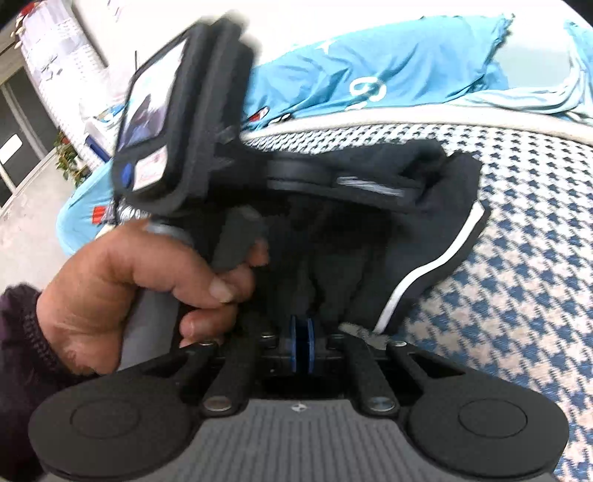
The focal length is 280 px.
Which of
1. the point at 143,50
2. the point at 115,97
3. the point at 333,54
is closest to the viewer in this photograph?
the point at 333,54

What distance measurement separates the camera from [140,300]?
0.125m

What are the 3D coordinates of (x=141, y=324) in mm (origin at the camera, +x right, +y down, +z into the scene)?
(-80, 34, 122)

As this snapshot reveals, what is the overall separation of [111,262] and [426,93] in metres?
0.464

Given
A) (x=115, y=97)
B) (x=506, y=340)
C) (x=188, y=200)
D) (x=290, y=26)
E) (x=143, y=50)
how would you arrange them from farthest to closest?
(x=143, y=50)
(x=115, y=97)
(x=290, y=26)
(x=506, y=340)
(x=188, y=200)

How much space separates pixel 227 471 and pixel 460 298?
0.192 metres

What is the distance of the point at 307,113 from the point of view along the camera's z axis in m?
0.518

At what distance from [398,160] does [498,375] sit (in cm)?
19.1

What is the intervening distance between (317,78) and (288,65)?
0.088 meters

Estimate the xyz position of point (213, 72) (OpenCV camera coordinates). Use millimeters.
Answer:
(-32, -70, 84)

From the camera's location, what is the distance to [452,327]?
0.540 ft

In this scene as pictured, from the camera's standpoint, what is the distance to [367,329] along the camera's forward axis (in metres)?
0.185

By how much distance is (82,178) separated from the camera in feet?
4.705

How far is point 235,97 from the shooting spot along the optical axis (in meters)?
0.101

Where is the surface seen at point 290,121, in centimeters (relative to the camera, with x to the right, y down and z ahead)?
(-1.8, -29.8, 55.3)

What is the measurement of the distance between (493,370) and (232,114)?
7.88 inches

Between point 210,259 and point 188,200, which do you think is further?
point 210,259

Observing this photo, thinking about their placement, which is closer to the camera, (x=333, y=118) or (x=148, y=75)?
(x=148, y=75)

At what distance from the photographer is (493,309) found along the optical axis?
0.157 m

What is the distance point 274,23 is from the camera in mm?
494

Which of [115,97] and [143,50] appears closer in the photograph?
[115,97]

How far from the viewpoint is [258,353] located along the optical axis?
88mm

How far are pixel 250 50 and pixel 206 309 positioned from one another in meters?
0.125
